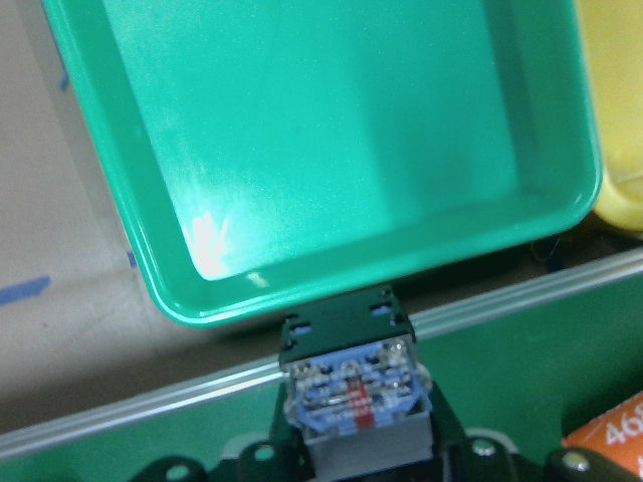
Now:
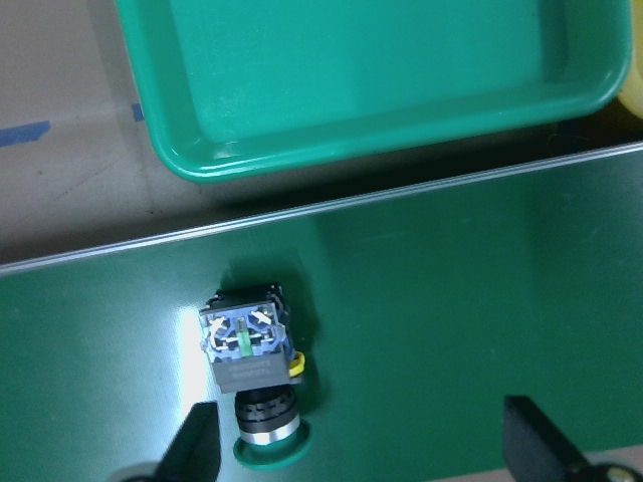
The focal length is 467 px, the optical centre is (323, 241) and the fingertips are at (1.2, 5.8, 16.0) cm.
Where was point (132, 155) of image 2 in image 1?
[132, 300]
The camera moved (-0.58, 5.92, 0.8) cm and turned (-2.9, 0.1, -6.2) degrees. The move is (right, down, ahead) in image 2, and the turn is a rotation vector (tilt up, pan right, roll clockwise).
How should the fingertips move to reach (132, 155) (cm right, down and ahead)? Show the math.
In image 1: (132, 300)
Lens distortion: small
Without the rotation = (132, 300) rotated by (2.9, -0.1, 6.2) degrees = (128, 255)
Disparity in y = 255 - 155 = 100 px
Pixels from centre = 255 - 241 = 14 px
Depth = (focal length · move down - pixels from centre · move ahead) / disparity = (467 · 5.92 - 14 · 0.8) / 100 = (2764.64 - 11.2) / 100 = 2753.44 / 100 = 27.5 cm
Right of the camera = (x - centre x) · depth / focal length = (132 - 323) · 27.5 / 467 = -11.2 cm
Down from the camera = (y - centre y) · depth / focal length = (155 - 241) · 27.5 / 467 = -5.1 cm
Offset = (right, down, depth) - fingertips = (-11.2, -5.1, 27.5) - (1.2, 5.8, 16.0) = (-12.4, -10.9, 11.5) cm
Would the fingertips close on that exact spot? no
